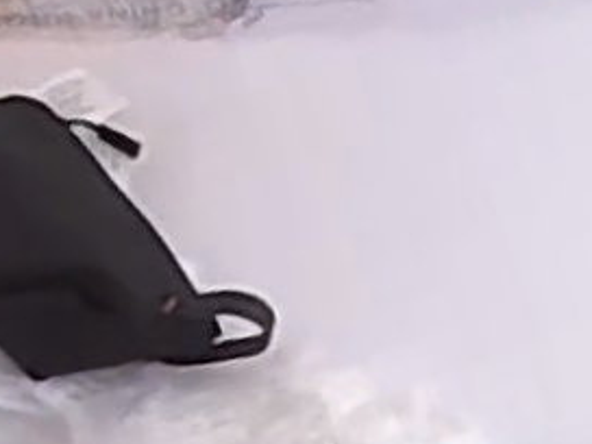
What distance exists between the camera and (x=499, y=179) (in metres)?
0.74

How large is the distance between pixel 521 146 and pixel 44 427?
0.872 ft

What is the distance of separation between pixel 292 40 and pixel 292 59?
22mm

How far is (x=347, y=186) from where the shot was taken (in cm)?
74.5

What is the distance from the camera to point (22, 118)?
770mm

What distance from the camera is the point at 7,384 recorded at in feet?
2.13

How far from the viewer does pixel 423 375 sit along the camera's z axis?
2.300ft

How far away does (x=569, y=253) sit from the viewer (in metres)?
0.72

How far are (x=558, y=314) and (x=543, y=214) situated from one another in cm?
4.9

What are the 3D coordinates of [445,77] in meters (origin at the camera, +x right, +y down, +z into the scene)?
(0.075, -0.072, 0.773)

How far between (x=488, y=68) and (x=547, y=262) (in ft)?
0.36

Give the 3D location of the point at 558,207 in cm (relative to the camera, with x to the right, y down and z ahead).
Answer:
(12.5, -0.7, 72.7)

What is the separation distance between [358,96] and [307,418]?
0.842 ft

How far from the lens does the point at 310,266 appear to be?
0.72 metres

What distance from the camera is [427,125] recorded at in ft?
2.48

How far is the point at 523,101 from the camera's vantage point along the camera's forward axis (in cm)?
75.3

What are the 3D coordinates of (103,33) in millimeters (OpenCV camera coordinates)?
(-105, -102, 845)
